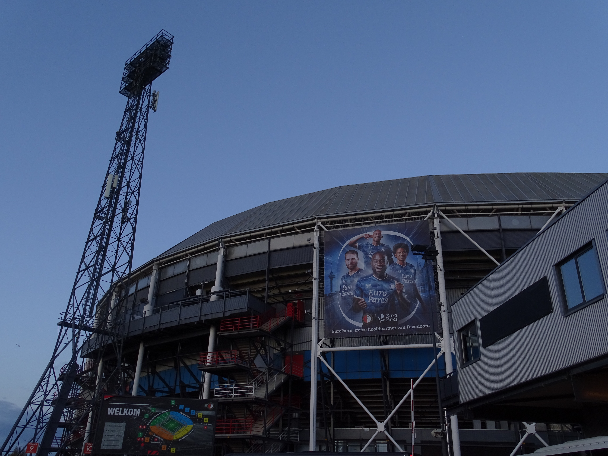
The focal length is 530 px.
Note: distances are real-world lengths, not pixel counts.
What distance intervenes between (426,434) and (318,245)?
1391 centimetres

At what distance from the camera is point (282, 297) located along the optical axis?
4141 centimetres

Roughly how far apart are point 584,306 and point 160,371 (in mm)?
36904

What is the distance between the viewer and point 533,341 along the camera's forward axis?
59.8 feet

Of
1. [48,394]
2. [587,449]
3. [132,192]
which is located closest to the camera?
[587,449]

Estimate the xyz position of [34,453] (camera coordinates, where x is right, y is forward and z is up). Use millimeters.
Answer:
(-19836, 39062, -16609)

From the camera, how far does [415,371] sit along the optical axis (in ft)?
114

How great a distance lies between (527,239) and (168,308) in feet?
88.3

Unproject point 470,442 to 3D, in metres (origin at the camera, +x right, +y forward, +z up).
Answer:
(9.71, 31.06, -12.58)

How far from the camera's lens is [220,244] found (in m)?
41.1

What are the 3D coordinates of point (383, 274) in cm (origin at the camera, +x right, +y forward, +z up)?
(515, 3438, -301)

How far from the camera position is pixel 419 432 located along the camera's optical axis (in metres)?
32.7

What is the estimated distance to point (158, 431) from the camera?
79.1 ft

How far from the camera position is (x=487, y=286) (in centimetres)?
2248

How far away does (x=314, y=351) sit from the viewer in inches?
1326

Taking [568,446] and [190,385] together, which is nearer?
[568,446]

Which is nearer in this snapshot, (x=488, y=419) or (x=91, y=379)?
(x=488, y=419)

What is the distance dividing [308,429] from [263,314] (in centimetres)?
832

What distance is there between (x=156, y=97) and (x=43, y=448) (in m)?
34.7

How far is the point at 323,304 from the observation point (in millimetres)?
38500

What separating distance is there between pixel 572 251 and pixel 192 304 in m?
29.7

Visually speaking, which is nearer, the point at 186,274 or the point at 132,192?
the point at 186,274

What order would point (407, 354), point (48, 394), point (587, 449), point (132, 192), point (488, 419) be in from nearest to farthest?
point (587, 449) < point (488, 419) < point (407, 354) < point (48, 394) < point (132, 192)
